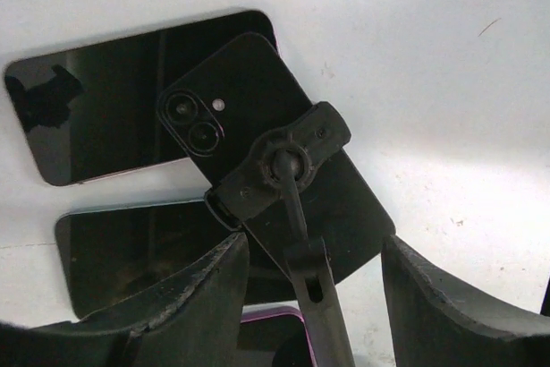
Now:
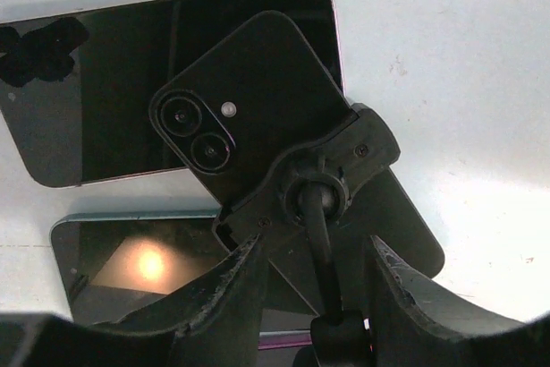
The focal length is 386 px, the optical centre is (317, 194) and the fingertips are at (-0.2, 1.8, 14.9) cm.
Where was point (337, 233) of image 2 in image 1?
[307, 205]
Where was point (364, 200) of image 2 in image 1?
[325, 177]
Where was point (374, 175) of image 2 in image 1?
[332, 154]
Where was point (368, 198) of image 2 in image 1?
[329, 175]
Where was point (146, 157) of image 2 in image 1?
[138, 154]
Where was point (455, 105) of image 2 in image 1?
[376, 98]
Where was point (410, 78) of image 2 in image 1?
[338, 79]
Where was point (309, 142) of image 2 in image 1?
[281, 127]
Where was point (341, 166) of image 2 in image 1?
[305, 144]
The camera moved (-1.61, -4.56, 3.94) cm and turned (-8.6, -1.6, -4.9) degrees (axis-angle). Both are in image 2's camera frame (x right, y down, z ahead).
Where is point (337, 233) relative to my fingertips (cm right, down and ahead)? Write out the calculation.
Match in image 1: (307, 205)
Lens distortion: small
Without the rotation = (307, 205) rotated by (8.6, 1.6, 4.9) degrees = (319, 146)
Disparity in y = 146 - 233 = -87 px
Pixels from centre = 146 - 194 = -48 px
Depth = (focal length * move down - pixels from centre * move ahead) / disparity = (386 * (-4.56) - (-48) * 3.94) / (-87) = (-1760.16 - (-189.12)) / (-87) = -1571.04 / (-87) = 18.1 cm
Right of the camera = (x - centre x) * depth / focal length = (337 - 317) * 18.1 / 386 = 0.9 cm
Down from the camera = (y - centre y) * depth / focal length = (233 - 194) * 18.1 / 386 = 1.8 cm
From the fingertips = (right, down, depth) - fingertips = (0.9, 1.8, 18.1) - (-0.2, 1.8, 14.9) = (1.1, 0.0, 3.2) cm
Between the fingers? no
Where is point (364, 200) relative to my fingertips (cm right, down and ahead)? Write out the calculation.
Match in image 1: (325, 177)
Lens distortion: small
Without the rotation = (325, 177) rotated by (8.6, 1.6, 4.9) degrees = (340, 119)
Disparity in y = 119 - 200 = -81 px
Pixels from centre = 119 - 194 = -75 px
Depth = (focal length * move down - pixels from centre * move ahead) / disparity = (386 * (-4.56) - (-75) * 3.94) / (-81) = (-1760.16 - (-295.5)) / (-81) = -1464.66 / (-81) = 18.1 cm
Right of the camera = (x - centre x) * depth / focal length = (364 - 317) * 18.1 / 386 = 2.2 cm
Down from the camera = (y - centre y) * depth / focal length = (200 - 194) * 18.1 / 386 = 0.3 cm
From the fingertips = (right, down, depth) - fingertips = (2.2, 0.3, 18.1) - (-0.2, 1.8, 14.9) = (2.4, -1.5, 3.2) cm
Between the fingers? no
